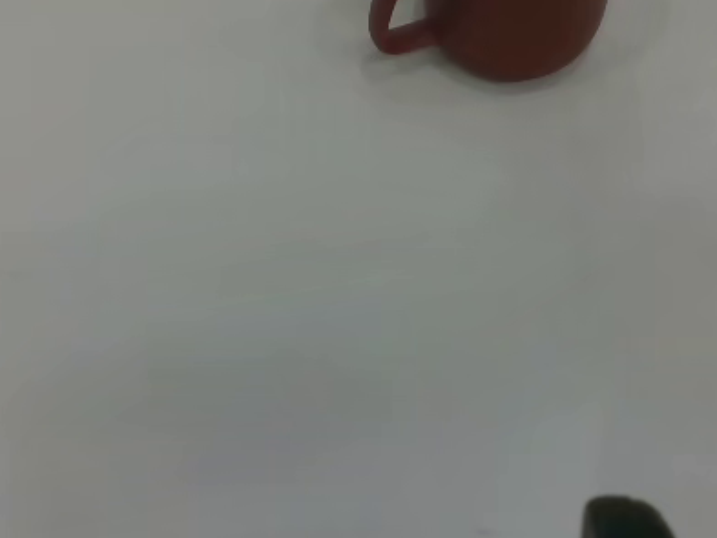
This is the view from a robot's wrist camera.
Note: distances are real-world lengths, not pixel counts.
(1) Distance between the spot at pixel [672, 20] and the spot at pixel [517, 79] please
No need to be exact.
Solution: Roughly 97 mm in a straight line.
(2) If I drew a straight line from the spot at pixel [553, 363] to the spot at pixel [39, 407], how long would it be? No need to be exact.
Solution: Somewhere around 234 mm.
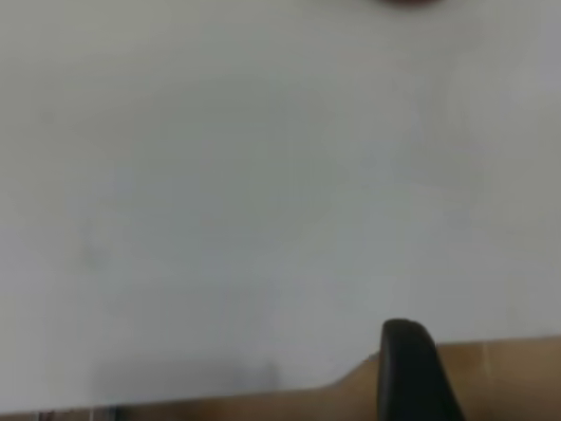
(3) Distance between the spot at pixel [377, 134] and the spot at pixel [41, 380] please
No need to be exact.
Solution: Roughly 293 mm in a straight line.
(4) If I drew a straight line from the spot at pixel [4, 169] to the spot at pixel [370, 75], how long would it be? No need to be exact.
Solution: Somewhere around 277 mm.
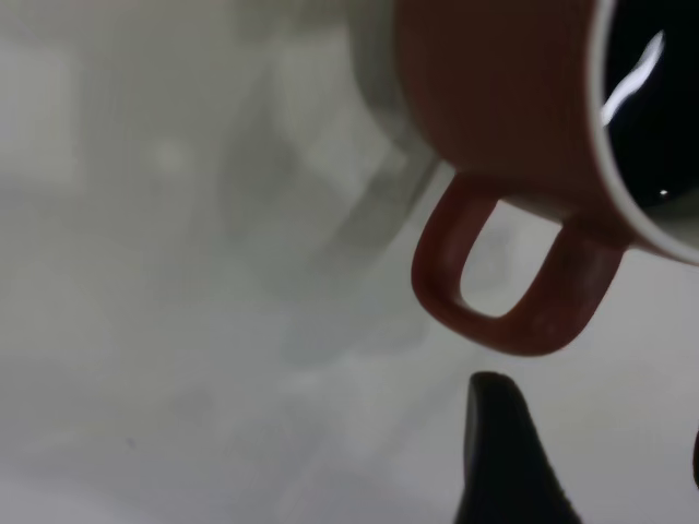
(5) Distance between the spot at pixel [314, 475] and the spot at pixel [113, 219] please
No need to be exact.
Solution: Roughly 116 mm in a straight line.
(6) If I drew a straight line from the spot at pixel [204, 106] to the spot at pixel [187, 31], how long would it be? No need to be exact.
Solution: Somewhere around 20 mm.
